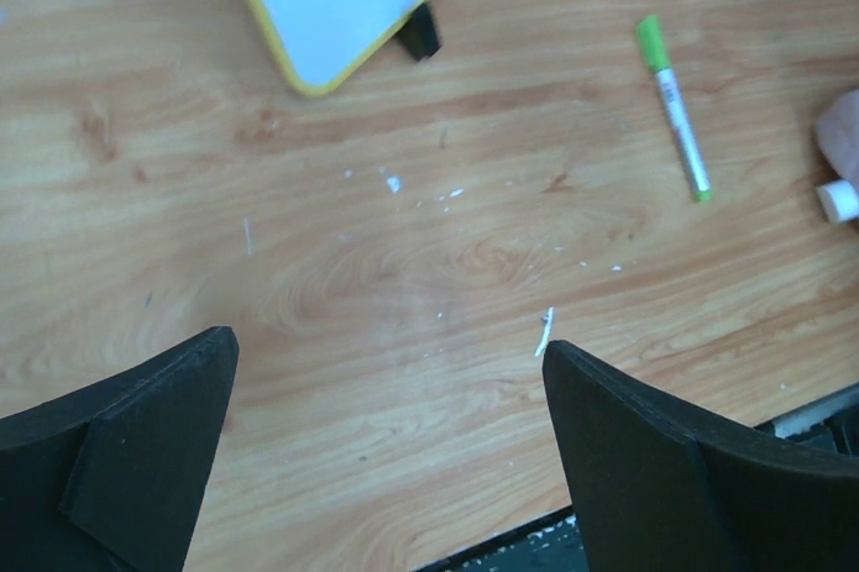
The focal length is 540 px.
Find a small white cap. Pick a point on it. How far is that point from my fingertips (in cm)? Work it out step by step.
Where the fingertips would meet: pixel (387, 347), depth ~ 14.9 cm
Small white cap: pixel (839, 201), depth ~ 39.3 cm
Forward = object depth - fingertip depth = 39.3 - 14.9 = 24.4 cm
Right of the fingertips ~ 33.6 cm
Down from the fingertips ~ -7.8 cm
Distance = sqrt(forward**2 + right**2 + down**2) = sqrt(24.4**2 + 33.6**2 + (-7.8)**2) = 42.3 cm
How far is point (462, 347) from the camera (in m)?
0.330
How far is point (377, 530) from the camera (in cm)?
30.4
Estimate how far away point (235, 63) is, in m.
0.312
